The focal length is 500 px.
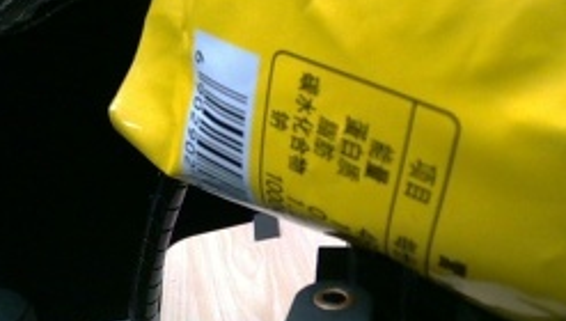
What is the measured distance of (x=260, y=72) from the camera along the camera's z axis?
6.5 cm

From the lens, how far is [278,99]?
0.065 metres

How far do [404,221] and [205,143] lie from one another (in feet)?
0.101

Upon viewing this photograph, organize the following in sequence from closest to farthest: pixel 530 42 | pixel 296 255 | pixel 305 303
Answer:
pixel 530 42
pixel 305 303
pixel 296 255

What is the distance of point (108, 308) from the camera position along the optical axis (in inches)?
44.72

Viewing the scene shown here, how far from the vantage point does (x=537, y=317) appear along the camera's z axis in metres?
0.057

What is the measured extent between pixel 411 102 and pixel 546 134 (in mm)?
15

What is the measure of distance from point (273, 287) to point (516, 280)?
0.992ft

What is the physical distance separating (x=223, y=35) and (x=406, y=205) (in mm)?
33

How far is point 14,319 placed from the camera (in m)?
0.284

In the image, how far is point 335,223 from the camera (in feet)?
0.219

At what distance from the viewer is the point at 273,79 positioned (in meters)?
0.064

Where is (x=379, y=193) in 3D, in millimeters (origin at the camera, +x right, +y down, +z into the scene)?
(12, 4, 60)

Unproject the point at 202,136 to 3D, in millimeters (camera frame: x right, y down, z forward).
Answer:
(-11, -3, 73)

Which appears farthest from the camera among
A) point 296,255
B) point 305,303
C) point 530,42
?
point 296,255

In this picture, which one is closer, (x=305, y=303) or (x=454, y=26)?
(x=454, y=26)

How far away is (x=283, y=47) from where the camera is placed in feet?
0.206

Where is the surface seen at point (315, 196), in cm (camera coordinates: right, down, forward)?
(0.4, 0.5, 6.6)

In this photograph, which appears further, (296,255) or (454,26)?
(296,255)

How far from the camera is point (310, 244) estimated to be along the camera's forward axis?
1.278 feet

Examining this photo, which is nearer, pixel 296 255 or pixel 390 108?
pixel 390 108
